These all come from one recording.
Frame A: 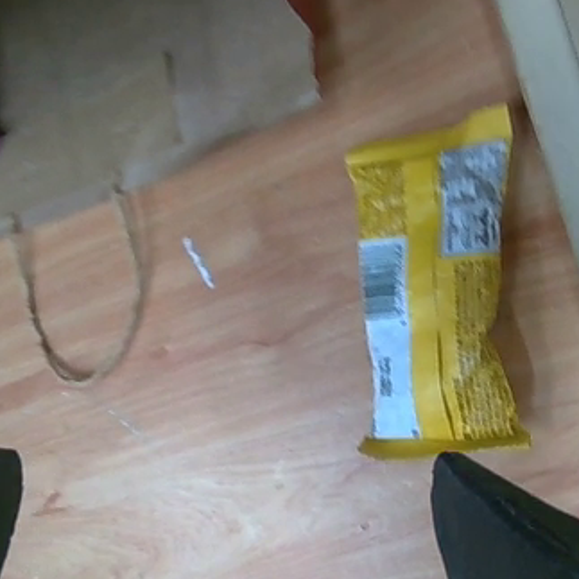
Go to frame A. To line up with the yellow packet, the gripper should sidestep right.
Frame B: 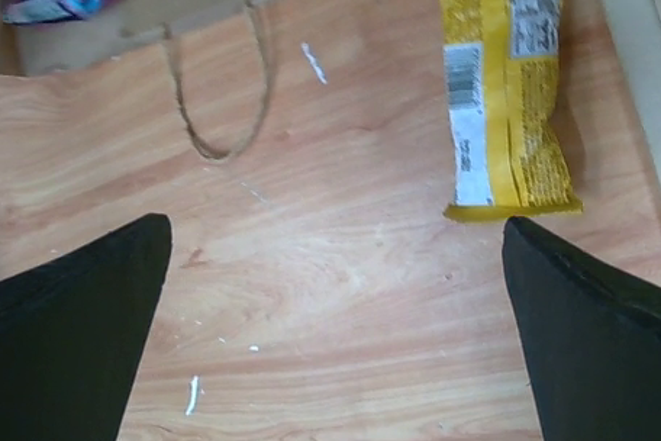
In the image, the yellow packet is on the right.
